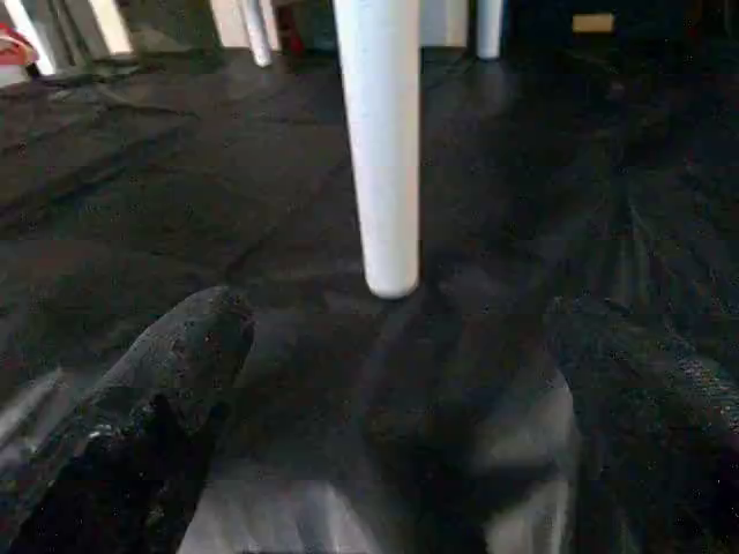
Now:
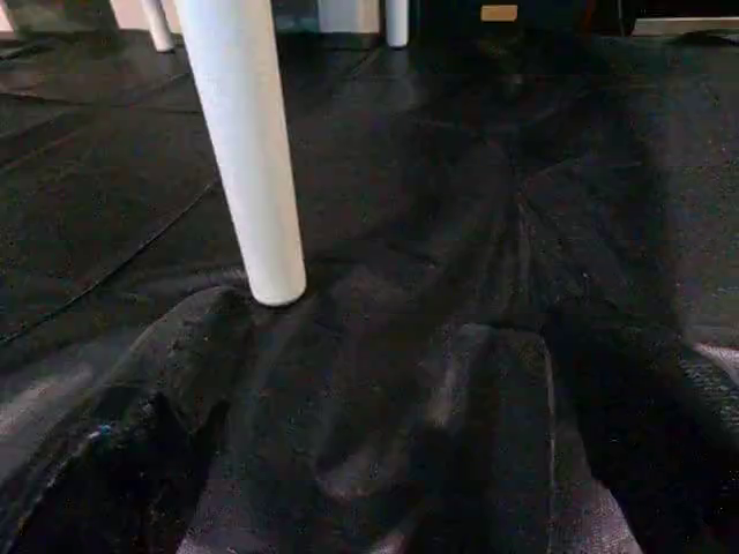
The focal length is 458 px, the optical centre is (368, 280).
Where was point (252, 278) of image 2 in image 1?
[370, 270]
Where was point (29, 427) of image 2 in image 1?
hidden
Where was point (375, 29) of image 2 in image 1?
[462, 43]
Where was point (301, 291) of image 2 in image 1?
[414, 284]
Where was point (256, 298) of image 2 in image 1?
[372, 289]
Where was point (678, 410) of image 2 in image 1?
on the gripper
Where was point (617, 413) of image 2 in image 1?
on the gripper
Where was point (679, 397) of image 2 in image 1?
on the gripper
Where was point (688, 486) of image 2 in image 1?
on the gripper
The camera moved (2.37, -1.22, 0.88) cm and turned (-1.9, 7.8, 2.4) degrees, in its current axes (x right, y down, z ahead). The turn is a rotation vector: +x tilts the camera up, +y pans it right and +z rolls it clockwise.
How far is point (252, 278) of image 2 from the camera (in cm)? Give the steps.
Match in image 1: (370, 270)
Lens distortion: small
Corrected for the turn = (370, 270) rotated by (1.9, -7.8, -2.4) degrees = (307, 256)
Shift in x = 307 - 252 = 55 px
Pixels from centre = 307 - 368 = -61 px
Depth = (focal length · move right - pixels from centre · move ahead) / shift = (458 · 2.37 - (-61) · 0.88) / 55 = (1085.46 - (-53.68)) / 55 = 1139.14 / 55 = 20.7 cm
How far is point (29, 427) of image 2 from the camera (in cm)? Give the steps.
Match in image 1: hidden, so can't triangulate
Depth ≈ 16.5 cm
